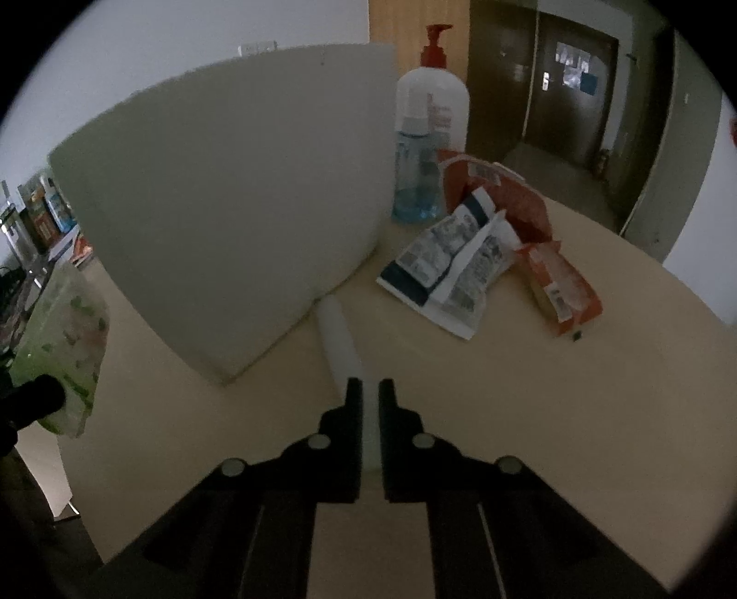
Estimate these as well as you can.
**Question:** please estimate depth for the counter @ (530, 414)
A rough figure will do.
**Answer:** The camera is separated from the counter @ (530, 414) by 141mm.

**Question:** For the white pump bottle @ (435, 96) and the orange packet @ (559, 287), which is farther from the camera?
**Answer:** Out of the white pump bottle @ (435, 96) and the orange packet @ (559, 287), the one further from the camera is the white pump bottle.

**Question:** Is it the surface at (344, 343) or the white foam box @ (240, 221) that's closer to the camera?
**Answer:** Between the surface at (344, 343) and the white foam box @ (240, 221), the one more in the foreground is the white foam box @ (240, 221).

